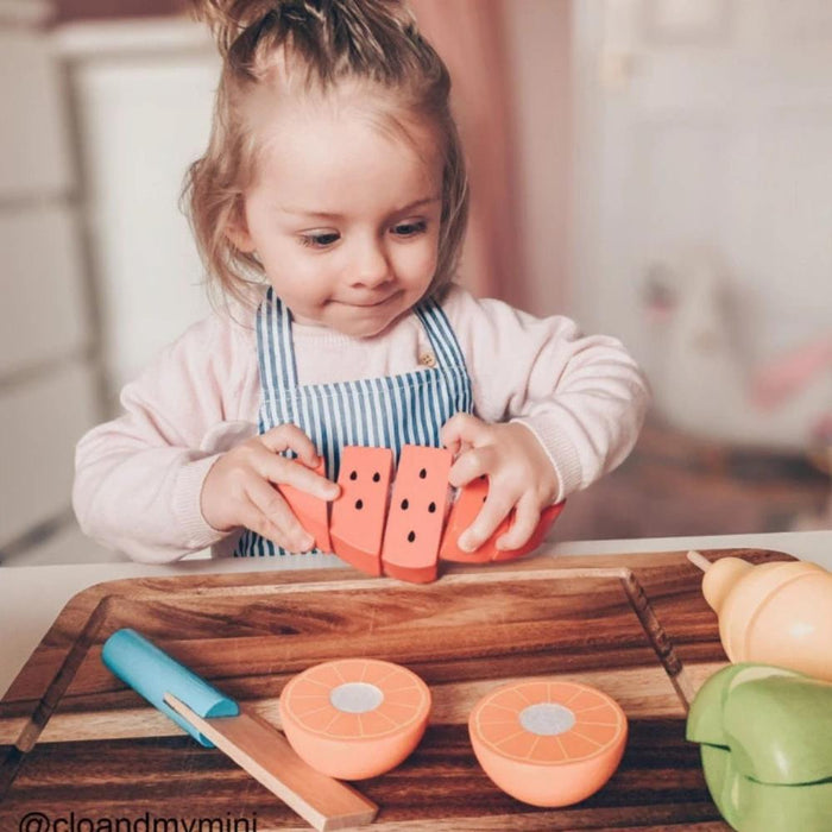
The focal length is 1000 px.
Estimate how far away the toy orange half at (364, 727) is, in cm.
48.5
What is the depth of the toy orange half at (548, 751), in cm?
46.2
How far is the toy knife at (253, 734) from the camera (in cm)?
49.9
